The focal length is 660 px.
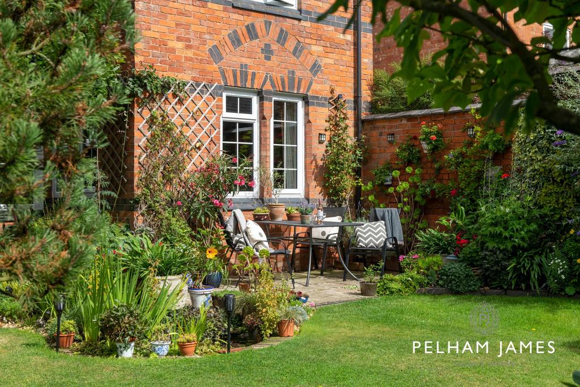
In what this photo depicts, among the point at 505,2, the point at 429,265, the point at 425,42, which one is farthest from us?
the point at 425,42

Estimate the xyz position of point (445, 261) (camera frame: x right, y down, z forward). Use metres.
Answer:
(1.87, 0.82, 7.93)

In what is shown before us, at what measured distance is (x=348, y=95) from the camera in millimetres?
10734

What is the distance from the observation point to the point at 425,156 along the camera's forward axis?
10047 millimetres

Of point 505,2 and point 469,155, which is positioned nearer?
point 505,2

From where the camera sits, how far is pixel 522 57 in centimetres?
139

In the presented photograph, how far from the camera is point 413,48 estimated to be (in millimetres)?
1634

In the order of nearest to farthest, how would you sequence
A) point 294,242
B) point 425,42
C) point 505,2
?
point 505,2, point 294,242, point 425,42

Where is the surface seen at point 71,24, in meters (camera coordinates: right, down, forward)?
(-0.67, -0.52, 2.03)

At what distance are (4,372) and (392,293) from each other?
426cm

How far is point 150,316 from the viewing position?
5309 millimetres

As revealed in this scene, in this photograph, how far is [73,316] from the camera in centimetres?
558

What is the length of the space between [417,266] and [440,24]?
20.5 feet

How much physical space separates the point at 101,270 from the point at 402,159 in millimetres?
5883

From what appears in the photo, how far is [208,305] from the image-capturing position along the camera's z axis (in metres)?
6.07

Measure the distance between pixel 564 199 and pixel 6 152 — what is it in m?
6.98

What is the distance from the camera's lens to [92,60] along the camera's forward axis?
193 cm

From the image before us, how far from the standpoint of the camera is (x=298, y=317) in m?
5.77

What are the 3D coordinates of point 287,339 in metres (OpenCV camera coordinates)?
(-0.02, 1.21, 5.47)

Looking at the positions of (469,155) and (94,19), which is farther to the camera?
(469,155)

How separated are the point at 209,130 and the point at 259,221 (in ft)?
4.66

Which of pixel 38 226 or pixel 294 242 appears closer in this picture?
pixel 38 226

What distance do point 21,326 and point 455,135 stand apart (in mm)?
6354
